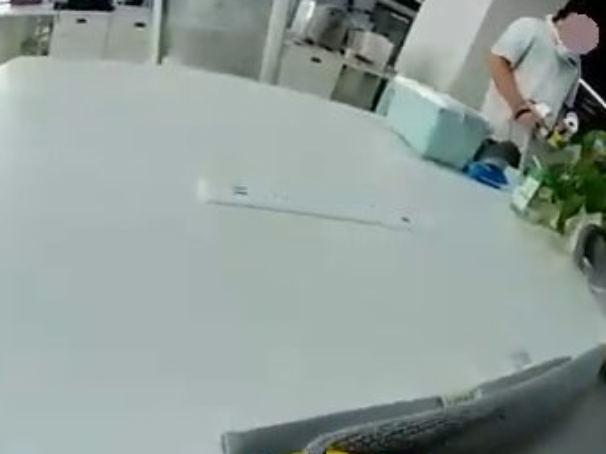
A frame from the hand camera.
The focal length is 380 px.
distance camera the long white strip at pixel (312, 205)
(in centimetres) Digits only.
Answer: 40.1
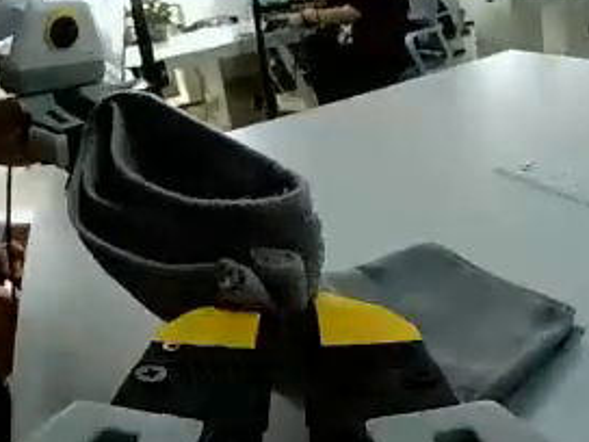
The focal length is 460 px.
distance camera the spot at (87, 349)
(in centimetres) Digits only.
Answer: 36.3
